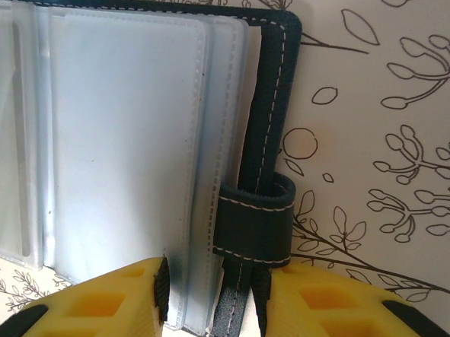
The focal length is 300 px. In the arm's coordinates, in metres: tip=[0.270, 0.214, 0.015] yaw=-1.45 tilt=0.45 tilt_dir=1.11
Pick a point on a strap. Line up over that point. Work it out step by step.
Strap: at (254, 224)
Where the gripper would land: (212, 269)
Offset right in the picture ≈ 0.016 m
Offset up in the picture ≈ 0.022 m
Picture right, in the arm's axes = (cos(yaw), sin(yaw)) = (cos(-1.45), sin(-1.45)) = (0.121, -0.993)
Picture up, in the arm's axes = (-sin(yaw), cos(yaw)) = (0.993, 0.121)
Move = offset right · picture right + offset up · picture up = 0.016 · (0.121, -0.993) + 0.022 · (0.993, 0.121) = (0.024, -0.013) m
Target = tip + move = (0.270, 0.214) + (0.024, -0.013) = (0.294, 0.201) m
Length of the move = √(0.024² + (-0.013)²) = 0.027 m
Lined up before the move (within 0.02 m)? 0.027 ≥ 0.02, so no
